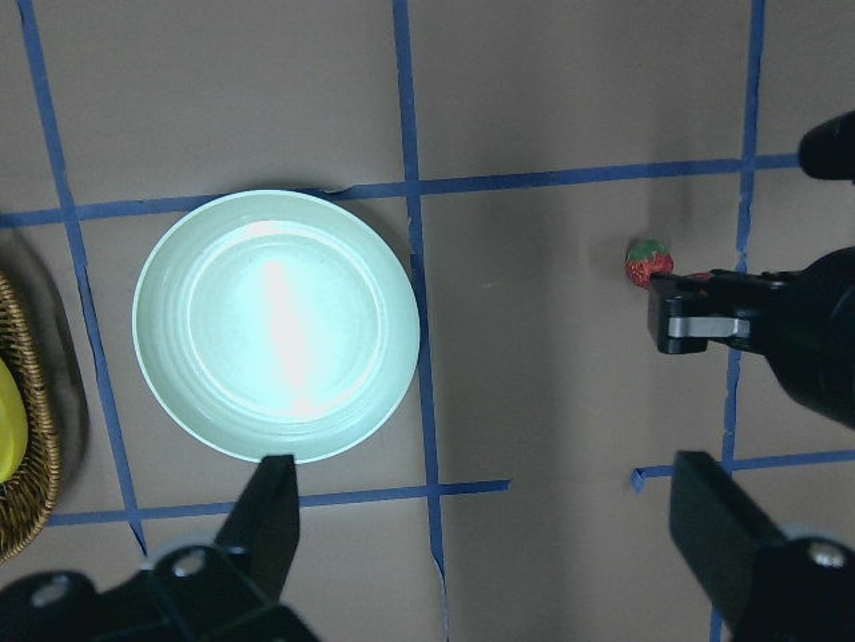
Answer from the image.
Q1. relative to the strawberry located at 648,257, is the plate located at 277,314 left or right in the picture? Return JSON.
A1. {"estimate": "left"}

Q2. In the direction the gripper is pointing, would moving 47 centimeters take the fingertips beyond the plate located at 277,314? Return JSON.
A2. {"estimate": true}

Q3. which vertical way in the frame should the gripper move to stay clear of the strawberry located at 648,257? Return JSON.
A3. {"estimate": "down"}

